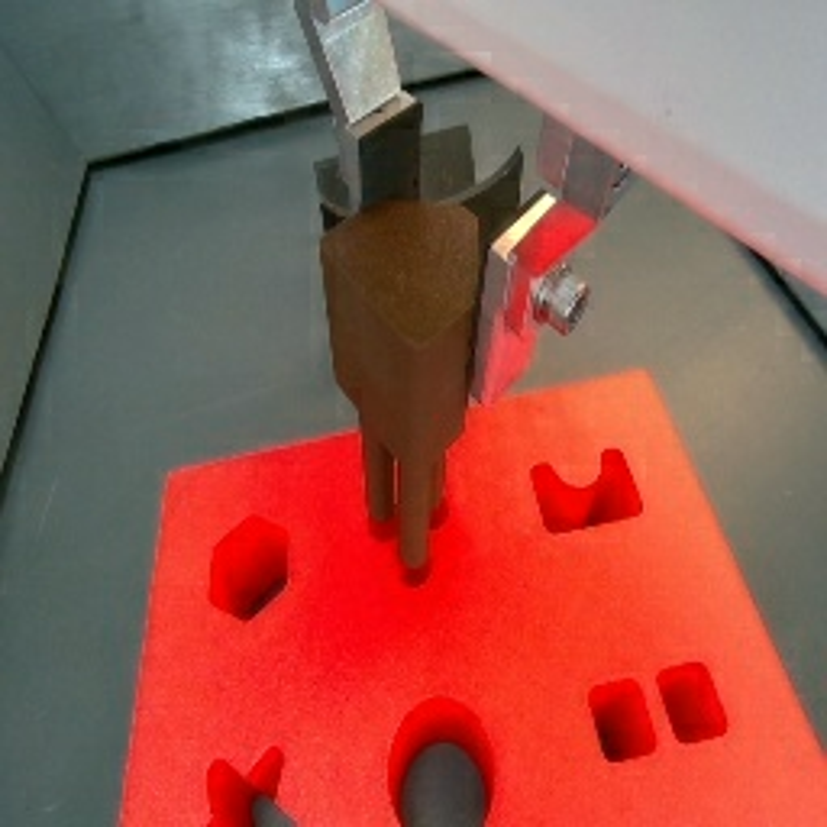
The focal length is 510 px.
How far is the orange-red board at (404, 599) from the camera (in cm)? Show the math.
Actual size ~ 23.1 cm
Opposite edges: (153, 599), (751, 599)
Size in pixels = 751 - 153 = 598 px
Distance = focal length * actual size / size in pixels = 510 * 23.1 / 598 = 19.7 cm
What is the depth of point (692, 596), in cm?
18.8
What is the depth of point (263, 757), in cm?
17.3
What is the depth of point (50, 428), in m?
0.318
